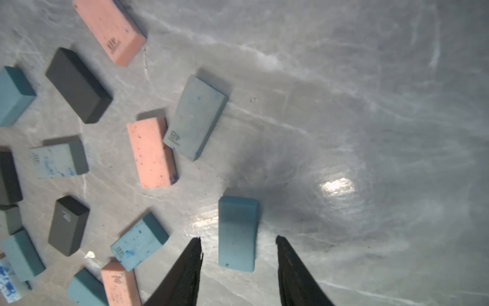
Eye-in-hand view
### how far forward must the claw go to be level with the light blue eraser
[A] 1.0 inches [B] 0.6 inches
[B]

